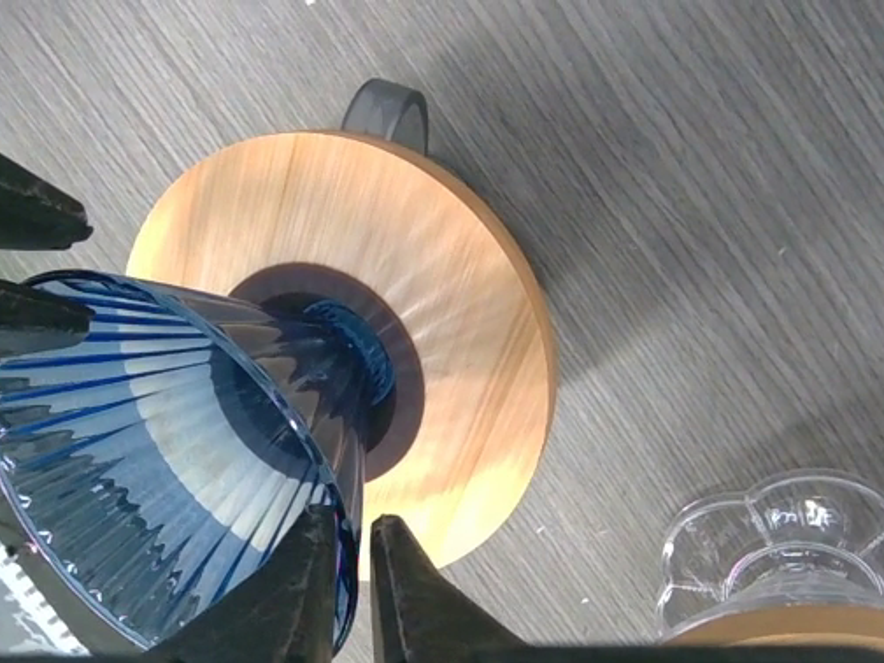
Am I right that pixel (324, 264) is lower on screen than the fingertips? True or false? false
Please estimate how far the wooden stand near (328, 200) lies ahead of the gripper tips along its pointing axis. 2.7 in
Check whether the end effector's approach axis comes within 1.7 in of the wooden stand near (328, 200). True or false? true
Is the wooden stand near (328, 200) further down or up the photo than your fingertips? up
